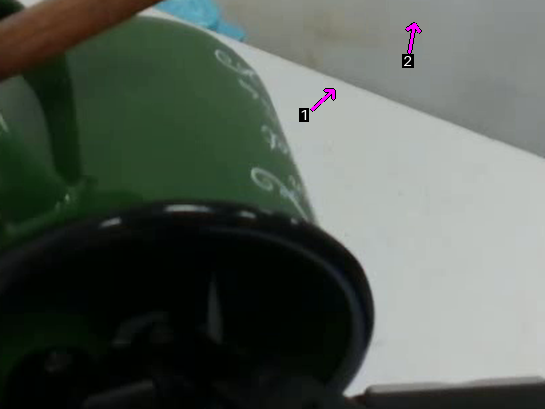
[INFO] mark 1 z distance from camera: 55 centimetres
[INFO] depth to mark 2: 98 centimetres
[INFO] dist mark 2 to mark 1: 47 centimetres
